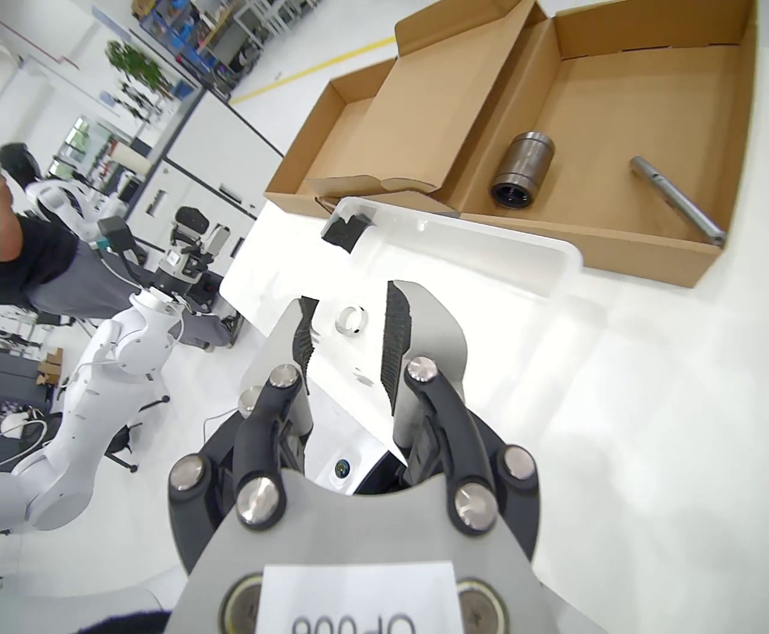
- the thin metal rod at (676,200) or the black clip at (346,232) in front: The thin metal rod.
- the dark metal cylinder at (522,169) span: 3.5 inches.
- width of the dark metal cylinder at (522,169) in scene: 2.0 inches.
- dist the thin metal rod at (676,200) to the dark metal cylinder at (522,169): 5.7 inches.
